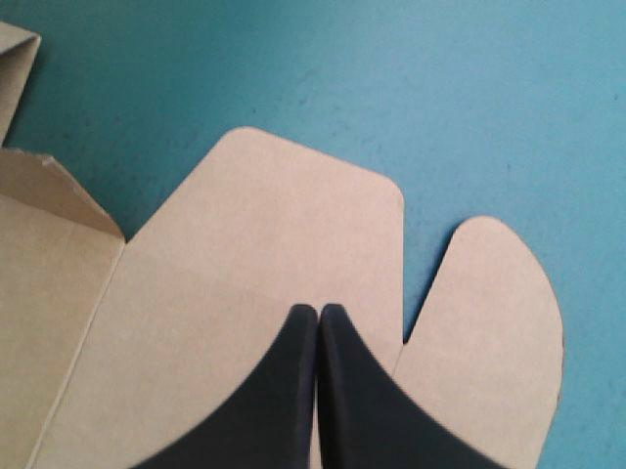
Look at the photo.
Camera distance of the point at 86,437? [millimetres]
around 290 mm
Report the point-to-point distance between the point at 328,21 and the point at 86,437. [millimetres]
around 303 mm
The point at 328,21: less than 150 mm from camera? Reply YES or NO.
NO
